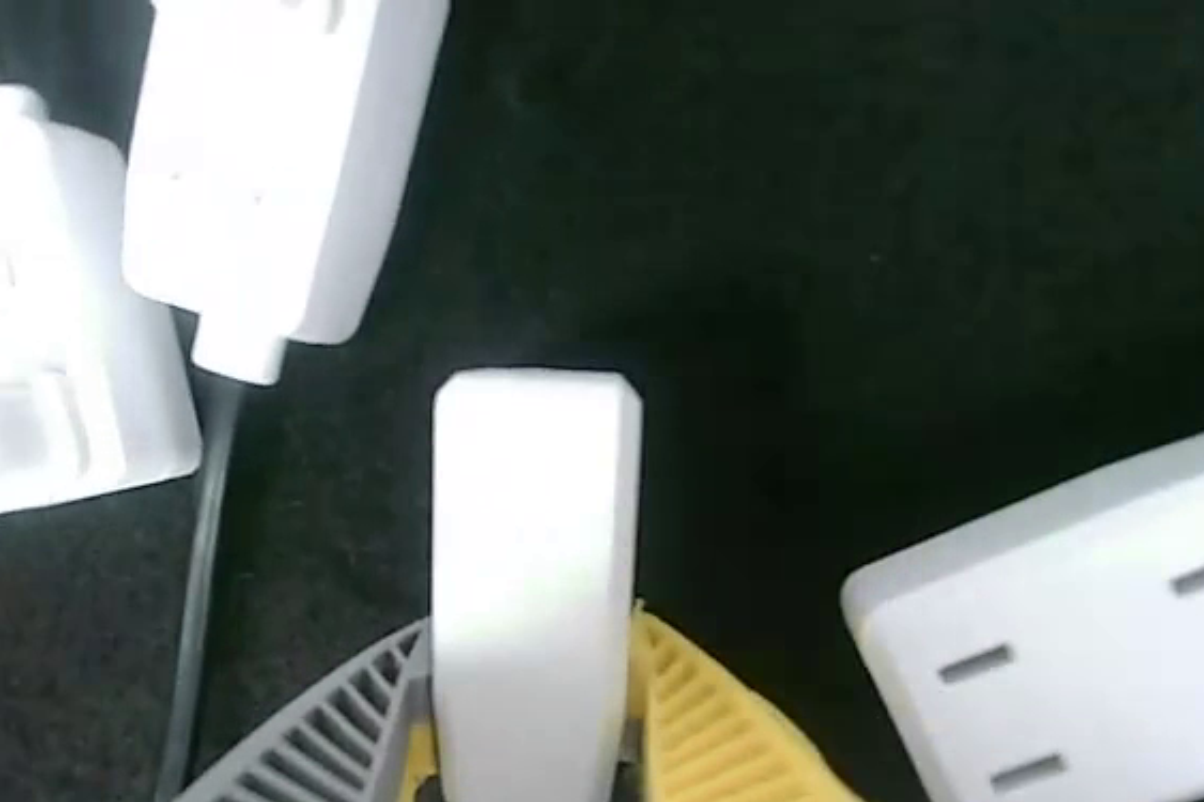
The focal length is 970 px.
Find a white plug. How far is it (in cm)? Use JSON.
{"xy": [535, 537], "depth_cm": 10.3}
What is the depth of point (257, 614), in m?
0.14
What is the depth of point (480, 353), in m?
0.12
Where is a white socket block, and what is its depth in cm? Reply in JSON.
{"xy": [1059, 644], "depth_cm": 9.0}
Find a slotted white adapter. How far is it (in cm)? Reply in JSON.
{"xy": [22, 321], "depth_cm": 12.4}
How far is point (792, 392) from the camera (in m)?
0.11
